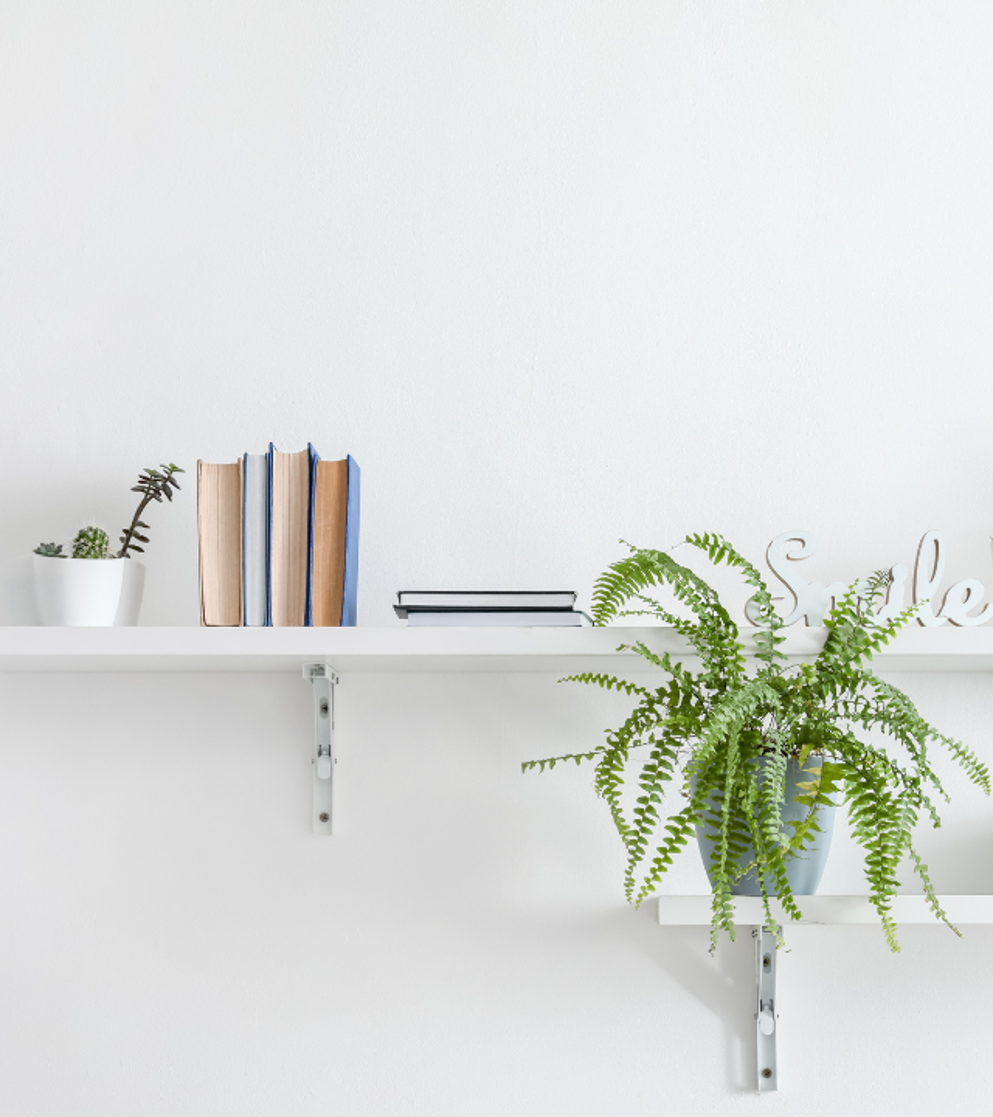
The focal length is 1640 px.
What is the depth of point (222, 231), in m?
2.059
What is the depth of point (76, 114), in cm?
207.9
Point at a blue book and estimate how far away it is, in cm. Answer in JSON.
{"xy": [311, 536], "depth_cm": 180.0}
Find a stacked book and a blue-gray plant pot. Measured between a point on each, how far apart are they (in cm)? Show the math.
Stacked book: pixel (489, 608), depth ≈ 178.1 cm
Blue-gray plant pot: pixel (790, 813), depth ≈ 172.5 cm
Gap in the image plane ≈ 38.2 cm
Depth gap = 178.1 - 172.5 = 5.6 cm
Distance = √(gap in the image plane² + depth gap²) = √(38.2² + 5.6²) = 38.6 cm
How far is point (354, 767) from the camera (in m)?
1.953
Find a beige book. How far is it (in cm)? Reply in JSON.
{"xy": [289, 537], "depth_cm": 180.9}
